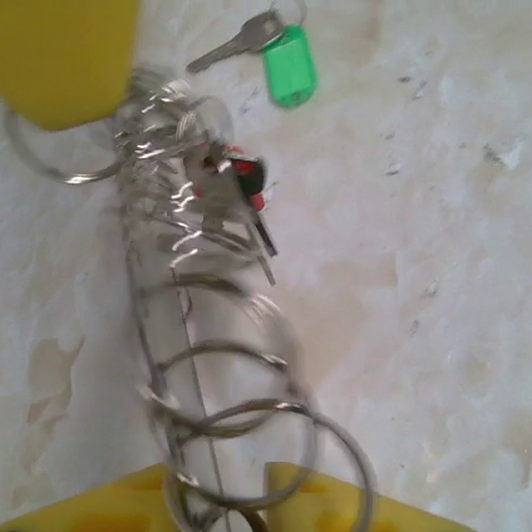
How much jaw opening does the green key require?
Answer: 2.2 centimetres
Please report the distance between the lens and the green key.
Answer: 23.4 centimetres
